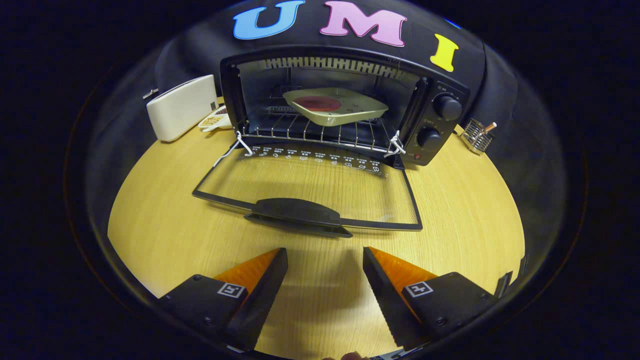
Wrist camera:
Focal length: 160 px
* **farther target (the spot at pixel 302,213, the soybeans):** Soybeans not visible.
* **the spot at pixel 317,243 distance from viewpoint (centimeters):** 17
* **the spot at pixel 335,159–the black toaster oven at pixel 440,125 distance (centimeters):** 17
